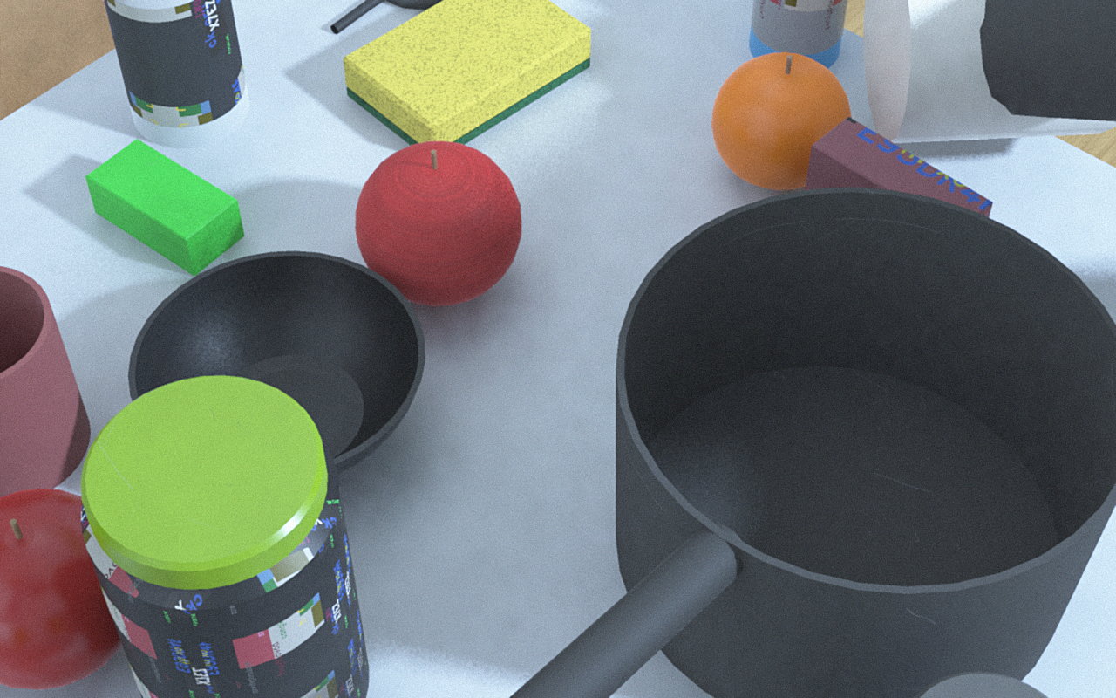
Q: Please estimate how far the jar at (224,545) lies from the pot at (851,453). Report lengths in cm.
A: 32.0
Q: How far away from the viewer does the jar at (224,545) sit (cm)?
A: 57.1
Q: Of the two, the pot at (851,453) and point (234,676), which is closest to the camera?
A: point (234,676)
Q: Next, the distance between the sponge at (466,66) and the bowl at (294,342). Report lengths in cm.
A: 19.1
